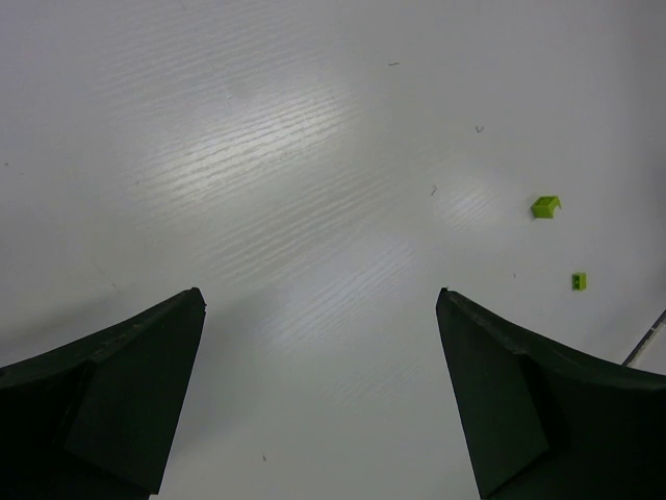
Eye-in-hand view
Query: Is distance camera to pixel (545, 46) smaller than 20 centimeters?
Result: No
Query: Is distance camera to pixel (22, 70) smaller than 10 centimeters?
Result: No
Query: Is distance camera to pixel (346, 201) smaller than 12 centimeters?
Result: No
Query: Is distance camera to pixel (469, 282) smaller than 70 centimeters?
Result: Yes
